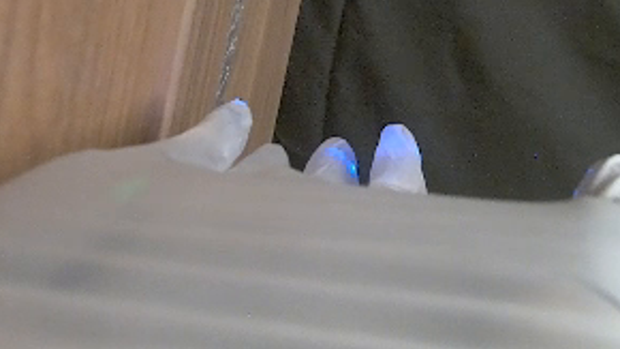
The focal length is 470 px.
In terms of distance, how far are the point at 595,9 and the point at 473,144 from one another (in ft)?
0.68

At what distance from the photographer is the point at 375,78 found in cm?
53.9

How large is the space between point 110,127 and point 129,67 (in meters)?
0.02

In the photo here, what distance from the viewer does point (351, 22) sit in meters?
0.53

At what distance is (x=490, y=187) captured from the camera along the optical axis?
1.814 ft

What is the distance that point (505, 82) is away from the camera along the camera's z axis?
531mm

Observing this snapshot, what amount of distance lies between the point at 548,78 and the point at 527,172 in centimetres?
10.7

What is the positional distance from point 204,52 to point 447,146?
37.1 cm

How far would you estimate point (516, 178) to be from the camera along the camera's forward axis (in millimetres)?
549

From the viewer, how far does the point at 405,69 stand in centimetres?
53.6

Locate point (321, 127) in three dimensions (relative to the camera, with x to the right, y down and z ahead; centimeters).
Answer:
(1.6, -5.3, 55.4)

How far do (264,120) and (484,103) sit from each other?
26.0cm

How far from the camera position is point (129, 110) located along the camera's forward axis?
187mm

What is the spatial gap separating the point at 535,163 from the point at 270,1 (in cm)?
36.7

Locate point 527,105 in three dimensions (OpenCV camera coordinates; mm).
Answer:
(260, -76, 533)

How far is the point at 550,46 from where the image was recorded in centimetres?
52.0

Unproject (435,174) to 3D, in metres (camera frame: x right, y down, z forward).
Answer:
(0.151, -0.002, 0.554)

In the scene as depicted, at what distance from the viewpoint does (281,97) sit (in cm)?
55.1
